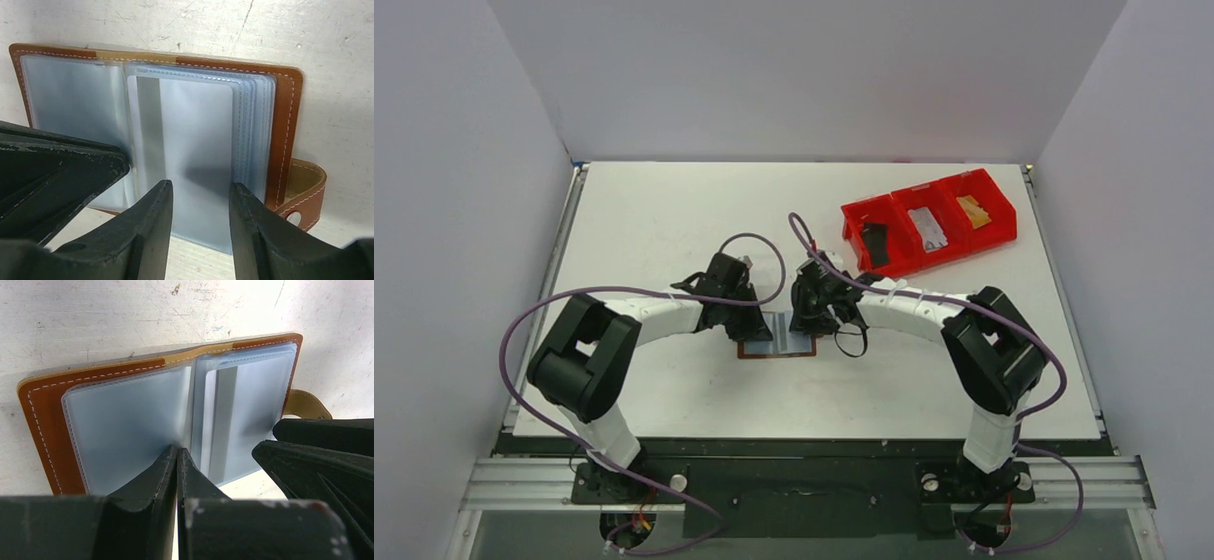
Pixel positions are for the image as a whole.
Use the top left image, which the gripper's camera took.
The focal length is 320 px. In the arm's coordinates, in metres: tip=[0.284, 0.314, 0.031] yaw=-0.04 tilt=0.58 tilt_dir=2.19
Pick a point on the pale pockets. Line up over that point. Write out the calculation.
Pale pockets: pixel (191, 135)
Spot straight below the gripper: (206, 179)
Offset right in the image ≈ -0.008 m
Offset up in the image ≈ 0.023 m
Image right, in the arm's axes = (cos(yaw), sin(yaw)) = (cos(-0.04), sin(-0.04)) = (0.999, -0.040)
Image up, in the arm's axes = (-sin(yaw), cos(yaw)) = (0.040, 0.999)
Move = offset right × image right + offset up × image up = -0.008 × (0.999, -0.040) + 0.023 × (0.040, 0.999) = (-0.007, 0.023) m
New position = tip + move = (0.284, 0.314) + (-0.007, 0.023) = (0.277, 0.337) m
Distance to move = √((-0.007)² + 0.023²) = 0.024 m
Already lined up (within 0.02 m)? 0.024 ≥ 0.02, so no
